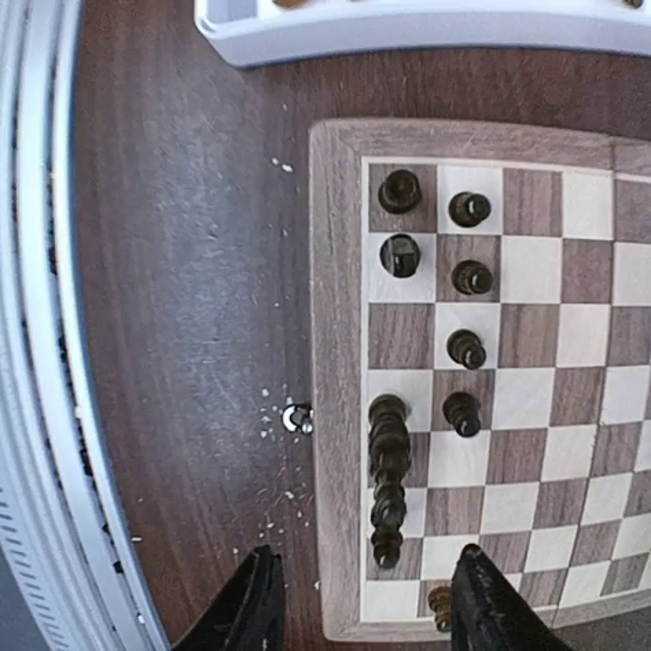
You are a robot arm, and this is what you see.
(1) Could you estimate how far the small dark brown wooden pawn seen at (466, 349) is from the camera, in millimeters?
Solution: 184 millimeters
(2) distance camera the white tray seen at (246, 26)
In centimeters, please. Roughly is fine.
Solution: 17 centimeters
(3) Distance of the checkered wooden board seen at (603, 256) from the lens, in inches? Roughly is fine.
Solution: 8 inches
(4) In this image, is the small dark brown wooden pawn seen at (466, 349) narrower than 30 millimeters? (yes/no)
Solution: Yes
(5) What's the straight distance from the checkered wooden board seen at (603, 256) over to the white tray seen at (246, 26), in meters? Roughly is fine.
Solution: 0.19 meters
